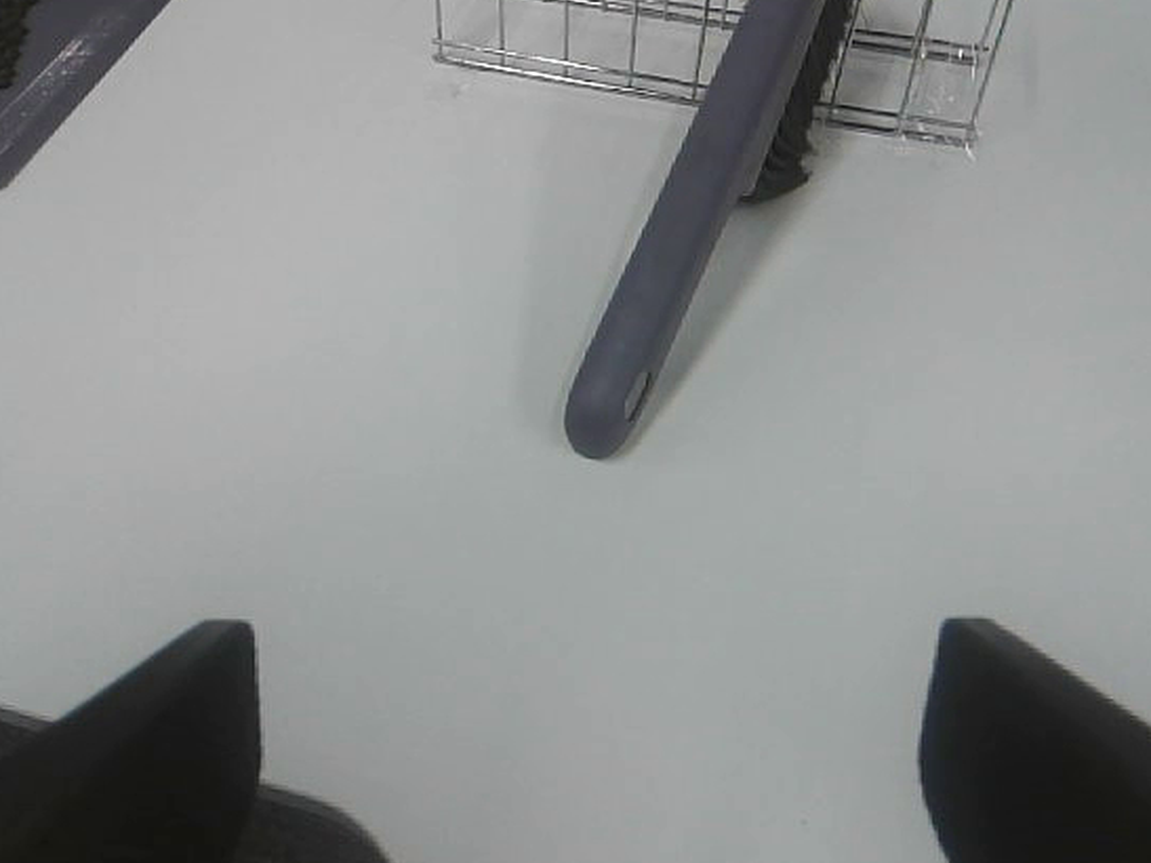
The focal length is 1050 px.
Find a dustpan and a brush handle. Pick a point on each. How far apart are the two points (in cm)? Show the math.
Dustpan: at (76, 45), depth: about 58.7 cm
Brush handle: at (684, 247), depth: about 42.0 cm
Offset in the image plane: about 34.9 cm
Depth offset = 58.7 - 42.0 = 16.7 cm
Straight-line distance = sqrt(offset in the image plane^2 + depth offset^2) = sqrt(34.9^2 + 16.7^2) = 38.7 cm
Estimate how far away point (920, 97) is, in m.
0.583
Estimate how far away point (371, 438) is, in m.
0.427
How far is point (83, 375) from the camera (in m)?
0.444
